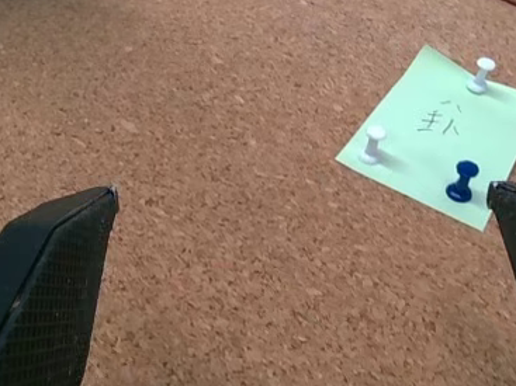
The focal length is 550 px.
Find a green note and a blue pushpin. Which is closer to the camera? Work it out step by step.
Green note: pixel (439, 124), depth ≈ 19.7 cm
Blue pushpin: pixel (457, 191), depth ≈ 17.3 cm
Comparison: 17.3 < 19.7
Closer to the camera: blue pushpin
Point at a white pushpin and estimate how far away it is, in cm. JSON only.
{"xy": [475, 83], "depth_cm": 21.1}
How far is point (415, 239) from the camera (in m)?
0.16
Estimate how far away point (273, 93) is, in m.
0.20
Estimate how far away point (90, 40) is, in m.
0.23
